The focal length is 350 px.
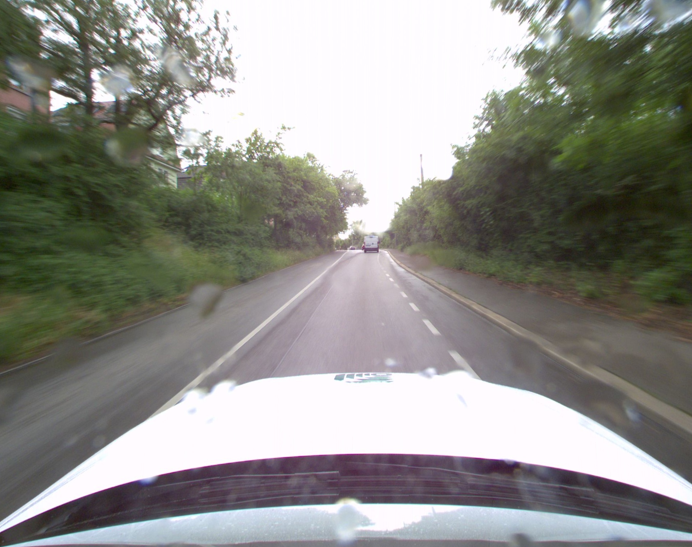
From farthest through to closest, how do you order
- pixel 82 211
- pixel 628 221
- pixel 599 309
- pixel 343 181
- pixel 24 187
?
pixel 343 181 > pixel 82 211 > pixel 24 187 > pixel 628 221 > pixel 599 309

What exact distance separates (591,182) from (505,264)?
4.24m

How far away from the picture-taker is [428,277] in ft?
44.3

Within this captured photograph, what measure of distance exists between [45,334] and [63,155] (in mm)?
6335

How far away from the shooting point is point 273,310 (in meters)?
8.50

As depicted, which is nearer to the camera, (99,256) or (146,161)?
(99,256)

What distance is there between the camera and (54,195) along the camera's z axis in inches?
393

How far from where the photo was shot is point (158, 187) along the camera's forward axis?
37.8ft

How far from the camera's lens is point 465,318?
6.91m

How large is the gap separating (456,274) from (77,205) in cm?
1212

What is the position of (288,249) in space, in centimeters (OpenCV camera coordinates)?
(-539, -236, 3401)

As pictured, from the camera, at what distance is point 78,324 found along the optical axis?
701 centimetres

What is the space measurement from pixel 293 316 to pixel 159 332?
2626mm

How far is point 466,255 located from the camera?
1496 cm

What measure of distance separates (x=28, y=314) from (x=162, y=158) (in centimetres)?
768

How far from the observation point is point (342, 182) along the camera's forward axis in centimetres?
6185

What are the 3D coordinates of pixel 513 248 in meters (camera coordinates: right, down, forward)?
(5.76, -0.86, 11.86)

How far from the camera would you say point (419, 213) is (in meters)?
27.1

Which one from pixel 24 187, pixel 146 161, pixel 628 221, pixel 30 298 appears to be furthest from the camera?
pixel 146 161

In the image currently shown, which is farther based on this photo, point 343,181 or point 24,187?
point 343,181

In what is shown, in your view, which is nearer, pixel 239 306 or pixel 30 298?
pixel 30 298

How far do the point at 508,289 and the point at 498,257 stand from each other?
12.2ft

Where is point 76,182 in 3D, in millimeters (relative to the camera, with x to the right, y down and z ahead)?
(-6973, -2364, 9261)
